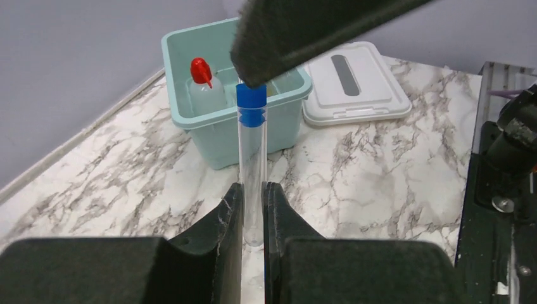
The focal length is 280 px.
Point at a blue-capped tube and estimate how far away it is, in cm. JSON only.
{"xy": [251, 96], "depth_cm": 10.8}
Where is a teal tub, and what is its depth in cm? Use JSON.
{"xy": [204, 41], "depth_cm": 57.6}
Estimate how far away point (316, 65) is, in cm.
66.0
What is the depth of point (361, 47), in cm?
69.7
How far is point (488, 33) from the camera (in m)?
0.60
